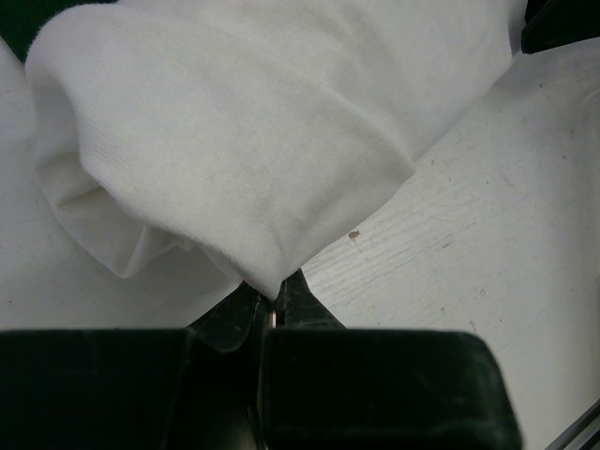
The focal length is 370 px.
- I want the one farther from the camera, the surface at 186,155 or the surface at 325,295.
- The surface at 325,295
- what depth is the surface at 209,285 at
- 179 mm
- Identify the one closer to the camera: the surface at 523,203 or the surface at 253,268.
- The surface at 253,268
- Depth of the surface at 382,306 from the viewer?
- 216 mm
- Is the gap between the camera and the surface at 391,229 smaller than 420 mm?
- Yes
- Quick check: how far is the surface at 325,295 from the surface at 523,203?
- 164 mm
